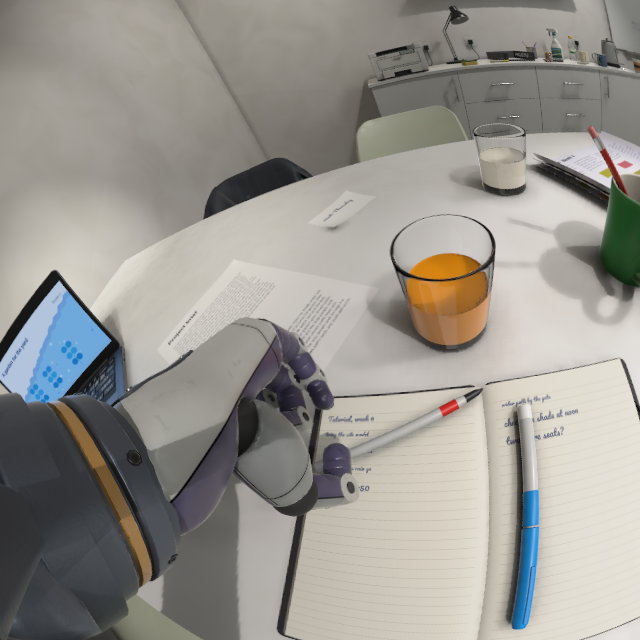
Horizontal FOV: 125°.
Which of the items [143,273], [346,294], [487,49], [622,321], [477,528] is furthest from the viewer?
[487,49]

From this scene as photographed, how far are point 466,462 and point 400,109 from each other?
6.582 ft

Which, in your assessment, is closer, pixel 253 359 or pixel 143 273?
pixel 253 359

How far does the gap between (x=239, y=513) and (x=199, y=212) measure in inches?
68.18

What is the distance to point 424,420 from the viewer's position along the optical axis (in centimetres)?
19.6

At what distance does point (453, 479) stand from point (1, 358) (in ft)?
2.533

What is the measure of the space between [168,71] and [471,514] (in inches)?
93.98

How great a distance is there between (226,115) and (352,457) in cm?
255.1

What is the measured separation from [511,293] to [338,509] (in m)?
0.249

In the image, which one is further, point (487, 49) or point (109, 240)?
point (487, 49)

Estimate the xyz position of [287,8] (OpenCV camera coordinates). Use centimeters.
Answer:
(-24.7, -236.8, 131.2)

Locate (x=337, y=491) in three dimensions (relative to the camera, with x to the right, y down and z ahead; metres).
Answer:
(0.008, 0.082, 0.124)

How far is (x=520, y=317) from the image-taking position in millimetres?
228

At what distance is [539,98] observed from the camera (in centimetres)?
114.9

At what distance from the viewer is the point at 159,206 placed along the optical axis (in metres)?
1.300

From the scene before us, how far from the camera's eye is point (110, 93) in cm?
91.6

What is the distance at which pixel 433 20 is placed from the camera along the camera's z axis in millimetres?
1238

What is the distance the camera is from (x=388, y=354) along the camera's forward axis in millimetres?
264

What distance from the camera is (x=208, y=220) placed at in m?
0.760

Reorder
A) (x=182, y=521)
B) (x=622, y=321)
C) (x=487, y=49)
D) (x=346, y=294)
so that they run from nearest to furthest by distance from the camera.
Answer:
(x=182, y=521) < (x=622, y=321) < (x=346, y=294) < (x=487, y=49)

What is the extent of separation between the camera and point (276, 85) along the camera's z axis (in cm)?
186.9

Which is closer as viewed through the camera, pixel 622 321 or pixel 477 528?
pixel 477 528

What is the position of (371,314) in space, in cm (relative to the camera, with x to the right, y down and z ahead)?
(5.4, -0.6, 30.4)
